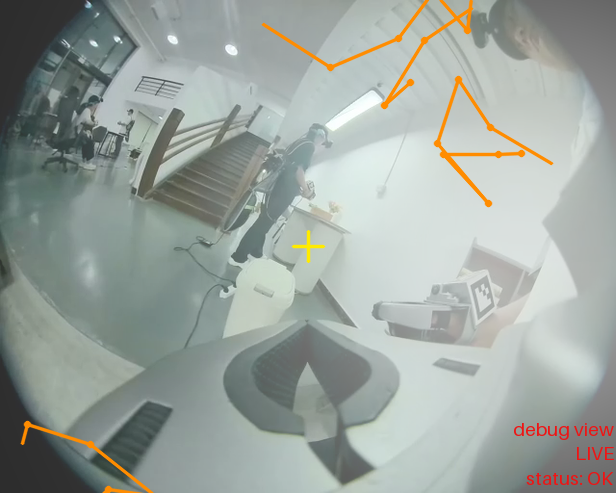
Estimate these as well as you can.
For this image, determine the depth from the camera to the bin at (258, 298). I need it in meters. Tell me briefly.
Maybe 0.447 m.
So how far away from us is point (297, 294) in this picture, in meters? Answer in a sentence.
It's 1.421 m away.
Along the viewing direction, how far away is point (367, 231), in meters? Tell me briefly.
Close to 1.441 m.
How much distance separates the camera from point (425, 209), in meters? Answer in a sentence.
It's roughly 0.947 m from the lens.
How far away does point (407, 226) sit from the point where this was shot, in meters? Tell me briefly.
About 1.060 m from the camera.
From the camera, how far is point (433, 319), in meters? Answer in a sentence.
It's roughly 0.145 m from the lens.
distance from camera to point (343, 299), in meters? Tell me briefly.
Looks like 1.403 m.
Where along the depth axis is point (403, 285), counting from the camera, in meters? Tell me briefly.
0.943 m or so.
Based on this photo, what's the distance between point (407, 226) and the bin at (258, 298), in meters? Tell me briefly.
Looks like 1.214 m.
